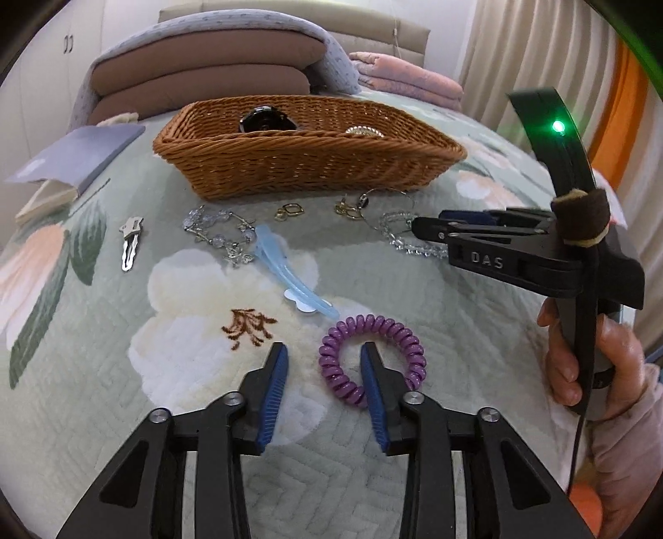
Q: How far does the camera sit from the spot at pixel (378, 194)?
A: 23.3 cm
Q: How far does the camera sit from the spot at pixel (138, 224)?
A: 15.9 cm
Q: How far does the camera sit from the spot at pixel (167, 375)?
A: 10.4 cm
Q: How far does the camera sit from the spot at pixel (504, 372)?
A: 12.9 cm
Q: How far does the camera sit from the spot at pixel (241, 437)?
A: 6.4 cm
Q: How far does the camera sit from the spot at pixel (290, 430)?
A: 10.0 cm
